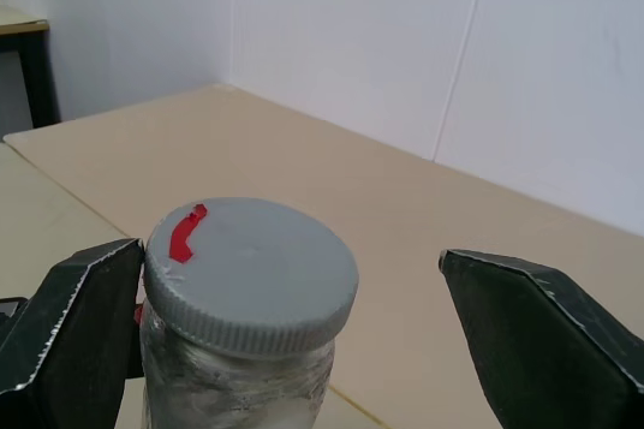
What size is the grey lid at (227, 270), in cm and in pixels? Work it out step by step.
Real size ≈ 3.8 cm
Opposite edges: (148, 247), (349, 308)
Size in the image = √((349 - 148)² + (308 - 247)²) = 210 px
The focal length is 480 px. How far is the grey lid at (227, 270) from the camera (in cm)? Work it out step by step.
Distance = focal length · real size / size in the image = 480 · 3.8 / 210 = 8.7 cm
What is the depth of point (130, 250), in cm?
8.3
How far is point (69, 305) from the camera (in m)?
0.066
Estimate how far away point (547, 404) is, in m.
0.070
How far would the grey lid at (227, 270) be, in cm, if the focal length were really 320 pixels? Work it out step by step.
Distance = focal length · real size / size in the image = 320 · 3.8 / 210 = 5.8 cm
